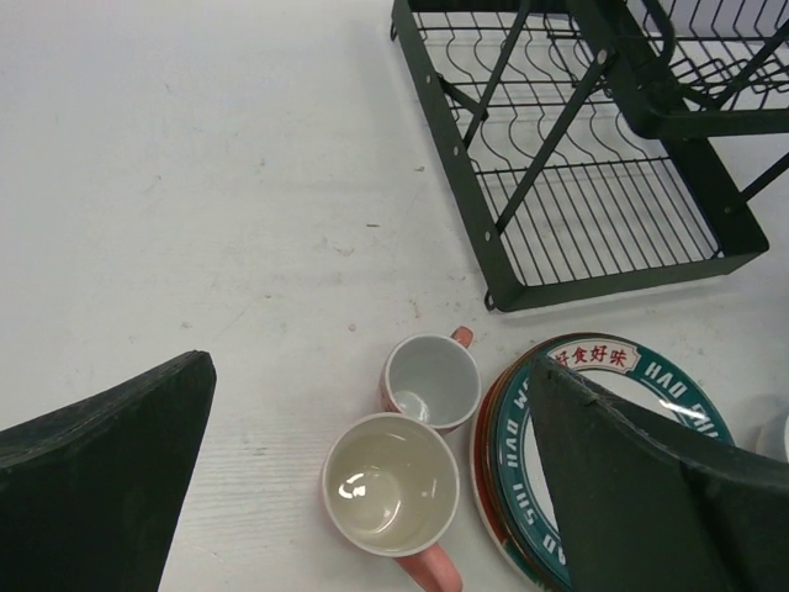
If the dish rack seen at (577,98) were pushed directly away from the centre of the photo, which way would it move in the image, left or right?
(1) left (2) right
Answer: 2
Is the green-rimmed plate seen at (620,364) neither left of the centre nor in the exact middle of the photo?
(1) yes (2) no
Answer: 1
